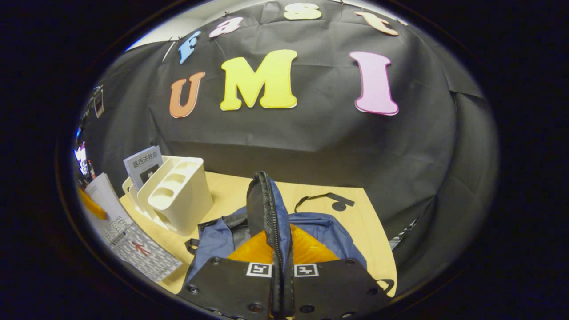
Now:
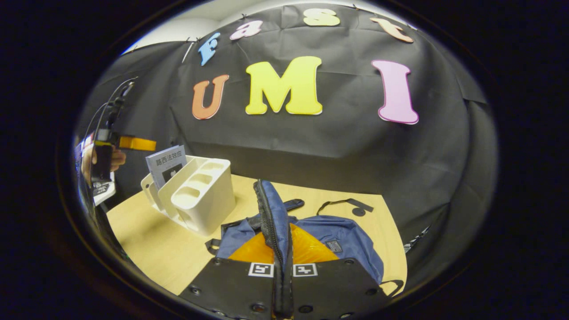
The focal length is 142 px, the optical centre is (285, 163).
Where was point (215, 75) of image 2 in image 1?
[192, 73]
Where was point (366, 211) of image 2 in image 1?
[347, 206]
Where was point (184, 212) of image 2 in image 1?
[160, 213]
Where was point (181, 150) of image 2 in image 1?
[157, 151]
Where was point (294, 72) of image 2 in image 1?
[269, 66]
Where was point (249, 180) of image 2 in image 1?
[227, 177]
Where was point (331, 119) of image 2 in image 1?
[306, 112]
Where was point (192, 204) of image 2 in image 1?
[167, 204]
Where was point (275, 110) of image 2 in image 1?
[249, 105]
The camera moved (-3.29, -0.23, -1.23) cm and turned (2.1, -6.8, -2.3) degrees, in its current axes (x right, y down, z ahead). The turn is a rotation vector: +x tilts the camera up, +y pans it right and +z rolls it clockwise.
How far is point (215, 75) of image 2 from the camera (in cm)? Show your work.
Same point in image 1: (192, 73)
Lens distortion: too large to triangulate
Depth ≈ 61.6 cm
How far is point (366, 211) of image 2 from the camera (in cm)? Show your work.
Same point in image 1: (347, 206)
Lens distortion: too large to triangulate
Depth ≈ 46.0 cm
